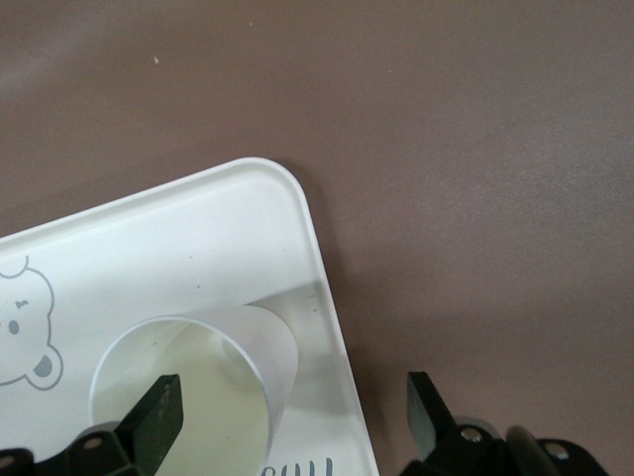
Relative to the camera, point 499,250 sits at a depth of 20.3 cm.
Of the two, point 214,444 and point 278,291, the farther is point 278,291.
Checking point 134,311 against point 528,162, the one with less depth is point 528,162.
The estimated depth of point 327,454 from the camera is 21.7 cm.
